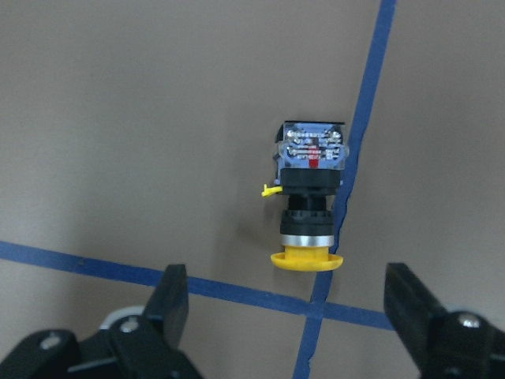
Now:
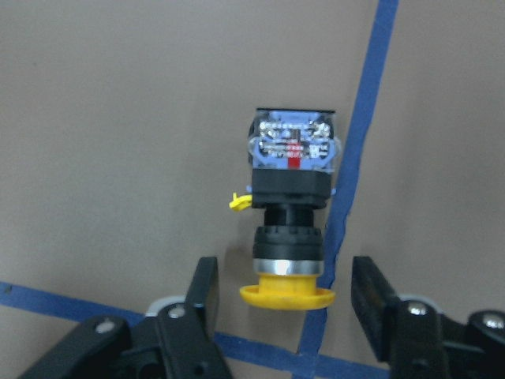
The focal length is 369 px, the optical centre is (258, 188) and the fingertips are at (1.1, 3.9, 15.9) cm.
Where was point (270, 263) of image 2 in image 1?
[294, 238]
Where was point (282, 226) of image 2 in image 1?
[304, 210]
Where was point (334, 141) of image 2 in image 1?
[344, 146]
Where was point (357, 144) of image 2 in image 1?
[357, 142]
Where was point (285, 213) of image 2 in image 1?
[306, 201]
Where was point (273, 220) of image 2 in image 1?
[297, 206]
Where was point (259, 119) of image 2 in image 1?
[286, 128]
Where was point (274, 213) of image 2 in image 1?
[298, 200]
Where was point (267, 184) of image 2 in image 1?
[293, 180]
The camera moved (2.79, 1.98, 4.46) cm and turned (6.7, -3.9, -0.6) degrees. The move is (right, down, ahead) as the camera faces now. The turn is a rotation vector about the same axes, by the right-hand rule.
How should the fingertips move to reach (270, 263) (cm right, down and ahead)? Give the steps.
Match in image 1: (294, 238)
Lens distortion: small
Without the rotation = (294, 238) rotated by (-6.7, 3.9, 0.6) degrees = (320, 284)
Shift in x = 320 − 270 = 50 px
Pixels from centre = 320 − 258 = 62 px
Depth = (focal length × move right − pixels from centre × move ahead) ÷ shift = (369 × 2.79 − 62 × 4.46) ÷ 50 = (1029.51 − 276.52) ÷ 50 = 752.99 ÷ 50 = 15.1 cm
Right of the camera = (x − centre x) × depth ÷ focal length = (270 − 258) × 15.1 ÷ 369 = 0.5 cm
Down from the camera = (y − centre y) × depth ÷ focal length = (263 − 188) × 15.1 ÷ 369 = 3.1 cm
From the fingertips = (right, down, depth) − fingertips = (0.5, 3.1, 15.1) − (1.1, 3.9, 15.9) = (-0.6, -0.8, -0.8) cm
Is that point where the fingertips would close? yes
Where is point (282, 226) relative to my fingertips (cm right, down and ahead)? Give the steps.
Match in image 1: (304, 210)
Lens distortion: small
Without the rotation = (304, 210) rotated by (-6.7, 3.9, 0.6) degrees = (330, 255)
Shift in x = 330 − 282 = 48 px
Pixels from centre = 330 − 258 = 72 px
Depth = (focal length × move right − pixels from centre × move ahead) ÷ shift = (369 × 2.79 − 72 × 4.46) ÷ 48 = (1029.51 − 321.12) ÷ 48 = 708.39 ÷ 48 = 14.8 cm
Right of the camera = (x − centre x) × depth ÷ focal length = (282 − 258) × 14.8 ÷ 369 = 1.0 cm
Down from the camera = (y − centre y) × depth ÷ focal length = (226 − 188) × 14.8 ÷ 369 = 1.5 cm
From the fingertips = (right, down, depth) − fingertips = (1.0, 1.5, 14.8) − (1.1, 3.9, 15.9) = (-0.1, -2.4, -1.1) cm
Is that point where the fingertips would close? no
